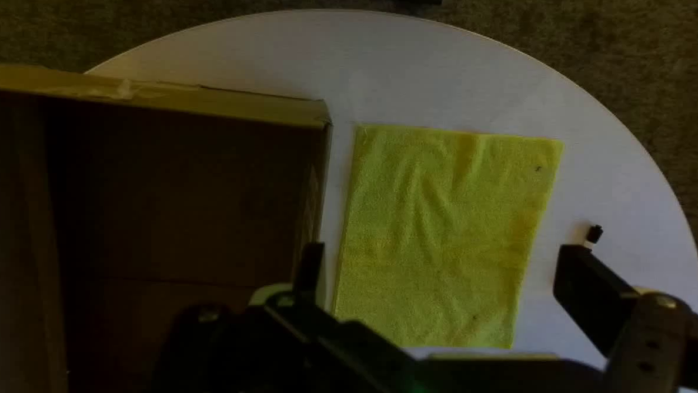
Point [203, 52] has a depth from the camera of fifty-seven centimetres.
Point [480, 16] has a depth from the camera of one hundred thirty-two centimetres.
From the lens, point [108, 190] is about sixty centimetres away.
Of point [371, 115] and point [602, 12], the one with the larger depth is point [602, 12].
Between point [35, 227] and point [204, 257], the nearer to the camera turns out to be point [35, 227].
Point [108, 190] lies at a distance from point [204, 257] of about sixteen centimetres.
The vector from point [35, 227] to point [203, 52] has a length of twenty-nine centimetres.
